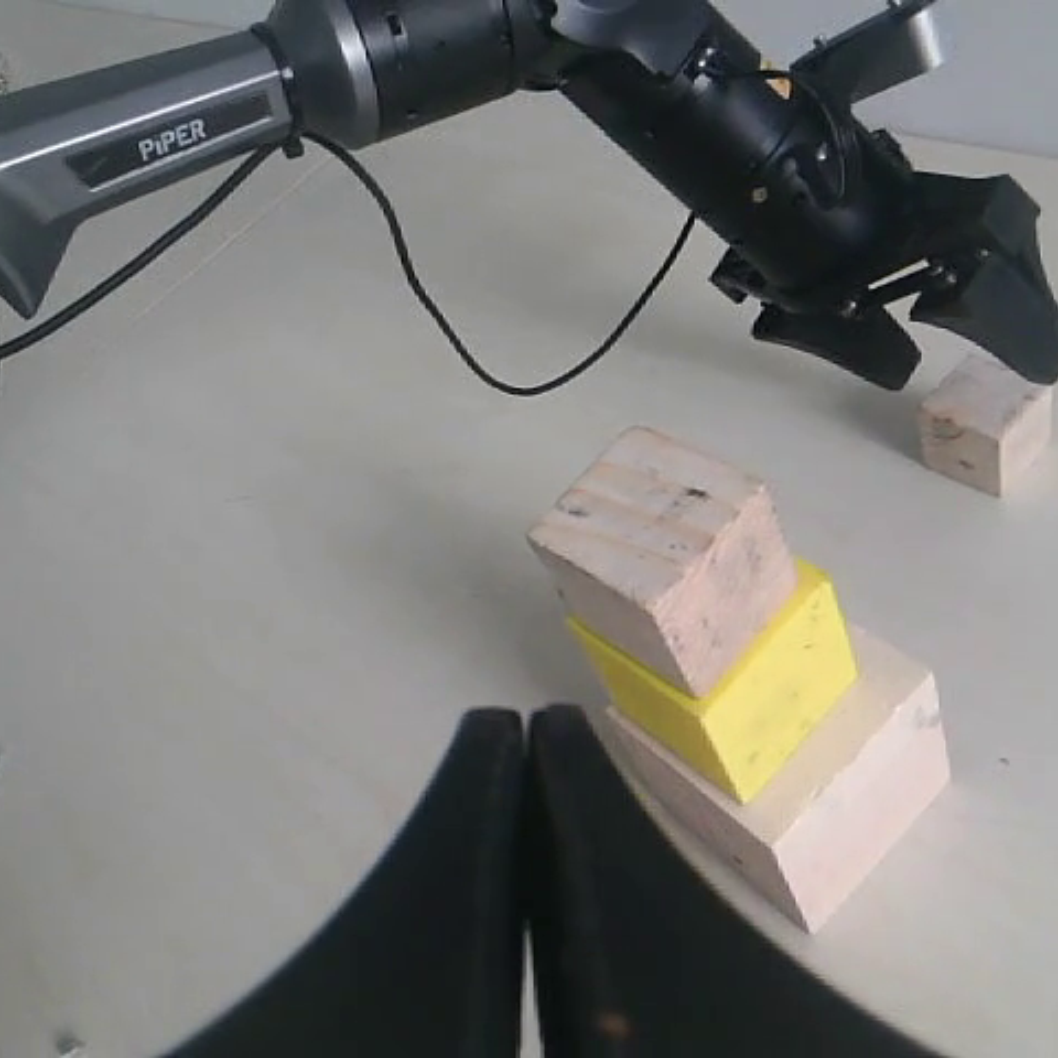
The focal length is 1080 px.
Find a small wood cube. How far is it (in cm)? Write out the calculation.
Pixel: (664, 552)
Edges: (582, 477), (761, 628)
Span in the image = √((761 - 582)² + (628 - 477)²) = 234 px
Real span ≈ 6.8 cm
Depth = focal length · real span / span in the image = 1080 · 6.8 / 234 = 31.4 cm
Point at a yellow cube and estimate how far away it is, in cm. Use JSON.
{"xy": [739, 732], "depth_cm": 33.2}
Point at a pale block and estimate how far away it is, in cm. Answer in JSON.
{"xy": [871, 770], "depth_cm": 36.4}
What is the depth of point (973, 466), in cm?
48.9
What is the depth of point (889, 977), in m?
0.382
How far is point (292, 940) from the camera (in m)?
0.475
